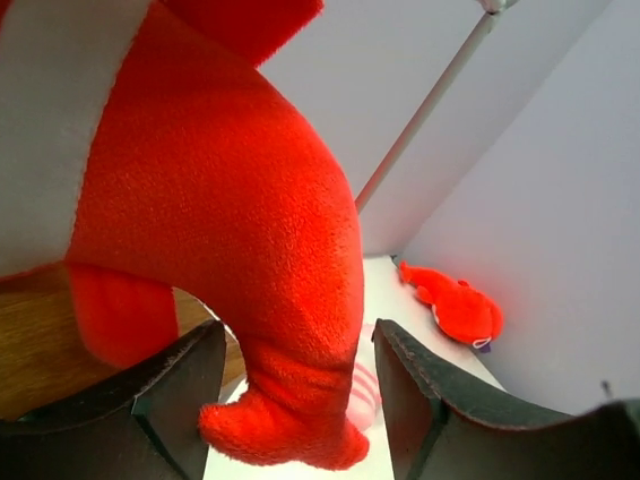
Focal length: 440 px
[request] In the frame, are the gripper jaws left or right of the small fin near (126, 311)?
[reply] right
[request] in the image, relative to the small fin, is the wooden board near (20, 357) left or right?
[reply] left
